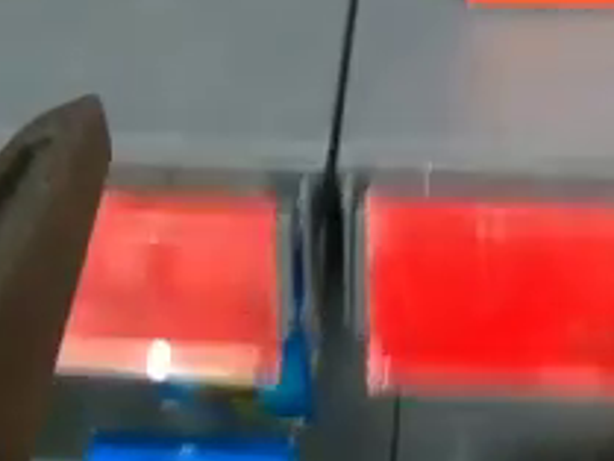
> distance point (x=242, y=186) and point (x=492, y=13)
In mm, please.
Roughly 74 millimeters.
> Where along the depth axis is point (x=174, y=142), counting from the camera? In mm, please.
Its depth is about 209 millimeters.
> Need depth of point (x=492, y=13) from the camera. In mm, please.
I'd say 222 millimeters.
> Point (x=339, y=33) to point (x=95, y=359), how far? In mm, please.
~95 millimeters
> what's the real distance point (x=506, y=118) to point (x=174, y=142)
In mm, please.
Best guess: 72 millimeters.
> distance from camera to point (x=242, y=186)? In mm, please.
203 millimeters from the camera.
> please estimate depth for point (x=95, y=359)
In mm, please.
Looks like 234 millimeters.
> Point (x=530, y=336) is how far from the camera? In mm, please.
Maybe 202 millimeters.
